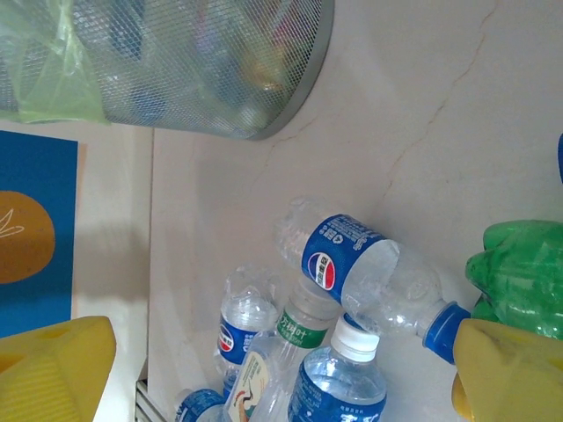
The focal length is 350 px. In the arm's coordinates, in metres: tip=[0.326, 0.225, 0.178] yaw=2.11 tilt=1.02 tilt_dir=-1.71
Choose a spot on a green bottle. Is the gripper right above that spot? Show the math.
Green bottle: at (516, 272)
Where the gripper would land: (475, 296)
Error right in the picture ≈ 0.020 m
Error up in the picture ≈ 0.012 m
Picture right, in the arm's axes = (cos(yaw), sin(yaw)) = (cos(2.11), sin(2.11)) = (-0.513, 0.858)
Picture up, in the arm's axes = (-sin(yaw), cos(yaw)) = (-0.858, -0.513)
Move = error right × picture right + error up × picture up = 0.020 × (-0.513, 0.858) + 0.012 × (-0.858, -0.513) = (-0.021, 0.011) m
Target = tip + move = (0.326, 0.225) + (-0.021, 0.011) = (0.305, 0.236) m
Distance to move = √((-0.021)² + 0.011²) = 0.024 m
Lined up (within 0.02 m)? 0.024 ≥ 0.02, so no
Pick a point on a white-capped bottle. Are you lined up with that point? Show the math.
White-capped bottle: at (340, 386)
Where the gripper would land: (475, 296)
Error right in the picture ≈ -0.085 m
Error up in the picture ≈ -0.068 m
Picture right, in the arm's axes = (cos(yaw), sin(yaw)) = (cos(2.11), sin(2.11)) = (-0.513, 0.858)
Picture up, in the arm's axes = (-sin(yaw), cos(yaw)) = (-0.858, -0.513)
Move = error right × picture right + error up × picture up = -0.085 × (-0.513, 0.858) + (-0.068) × (-0.858, -0.513) = (0.102, -0.038) m
Target = tip + move = (0.326, 0.225) + (0.102, -0.038) = (0.428, 0.187) m
Distance to move = √(0.102² + (-0.038)²) = 0.109 m
Lined up (within 0.02 m)? 0.109 ≥ 0.02, so no
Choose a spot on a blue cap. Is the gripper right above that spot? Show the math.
Blue cap: at (441, 334)
Where the gripper would land: (475, 296)
Error right in the picture ≈ -0.021 m
Error up in the picture ≈ -0.024 m
Picture right, in the arm's axes = (cos(yaw), sin(yaw)) = (cos(2.11), sin(2.11)) = (-0.513, 0.858)
Picture up, in the arm's axes = (-sin(yaw), cos(yaw)) = (-0.858, -0.513)
Move = error right × picture right + error up × picture up = -0.021 × (-0.513, 0.858) + (-0.024) × (-0.858, -0.513) = (0.031, -0.006) m
Target = tip + move = (0.326, 0.225) + (0.031, -0.006) = (0.357, 0.219) m
Distance to move = √(0.031² + (-0.006)²) = 0.032 m
Lined up (within 0.02 m)? 0.032 ≥ 0.02, so no
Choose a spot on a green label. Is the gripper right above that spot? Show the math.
Green label: at (305, 338)
Where the gripper would land: (475, 296)
Error right in the picture ≈ -0.131 m
Error up in the picture ≈ -0.047 m
Picture right, in the arm's axes = (cos(yaw), sin(yaw)) = (cos(2.11), sin(2.11)) = (-0.513, 0.858)
Picture up, in the arm's axes = (-sin(yaw), cos(yaw)) = (-0.858, -0.513)
Move = error right × picture right + error up × picture up = -0.131 × (-0.513, 0.858) + (-0.047) × (-0.858, -0.513) = (0.108, -0.088) m
Target = tip + move = (0.326, 0.225) + (0.108, -0.088) = (0.434, 0.137) m
Distance to move = √(0.108² + (-0.088)²) = 0.139 m
Lined up (within 0.02 m)? 0.139 ≥ 0.02, so no
